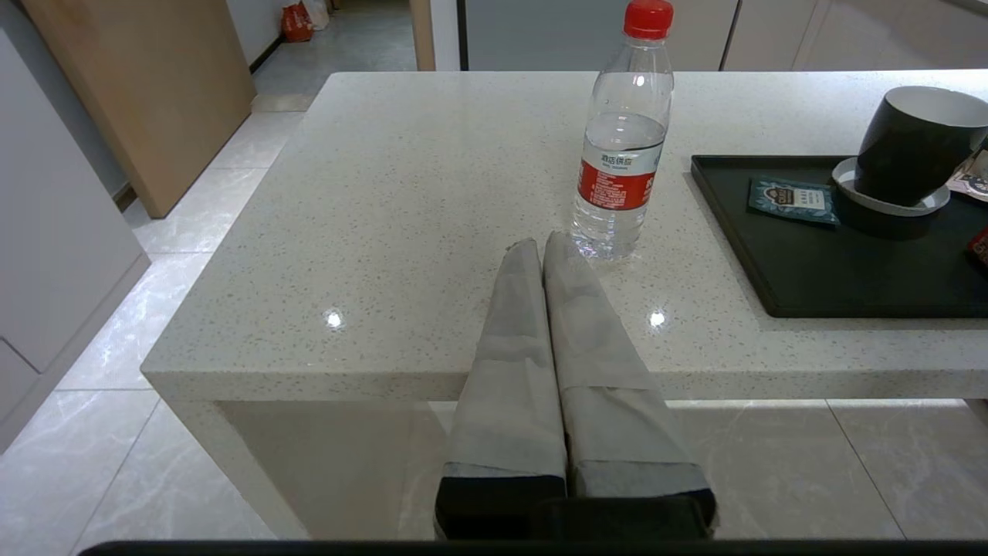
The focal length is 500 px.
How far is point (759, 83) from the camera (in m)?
0.739
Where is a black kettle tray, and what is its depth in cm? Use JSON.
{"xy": [824, 272], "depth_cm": 44.7}
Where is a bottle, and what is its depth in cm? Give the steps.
Position in the image: (633, 87)
Edges: (588, 121), (665, 135)
Span in the image = sqrt((665 - 588)^2 + (135 - 121)^2) = 78 px
True span ≈ 6.0 cm
Distance from the camera = focal length * true span / span in the image = 500 * 6.0 / 78 = 38.5 cm
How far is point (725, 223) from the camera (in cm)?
49.3
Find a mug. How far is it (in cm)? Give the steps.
Position in the image: (928, 130)
Edges: (905, 205), (939, 88)
Span in the image = sqrt((939 - 905)^2 + (205 - 88)^2) = 122 px
True span ≈ 11.3 cm
Distance from the camera = focal length * true span / span in the image = 500 * 11.3 / 122 = 46.3 cm
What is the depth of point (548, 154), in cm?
60.1
